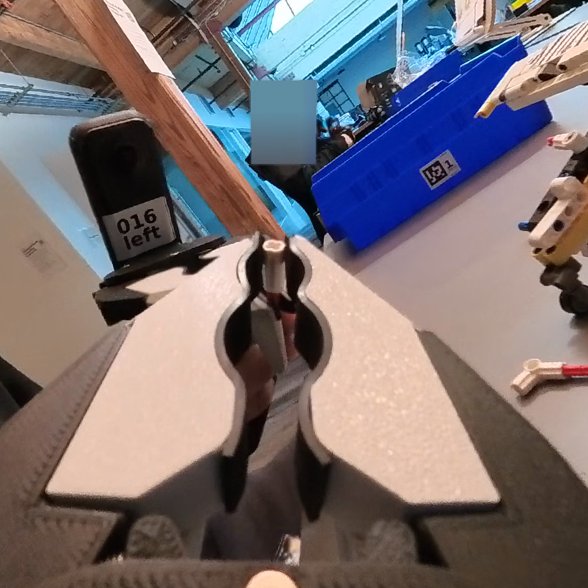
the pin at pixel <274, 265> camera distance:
14 cm
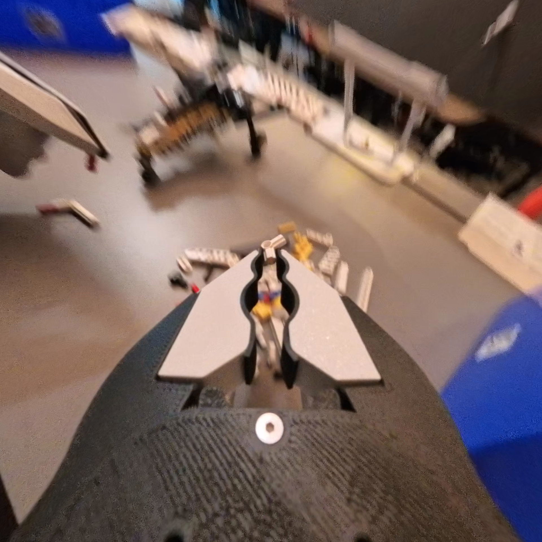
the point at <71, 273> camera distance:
17 cm
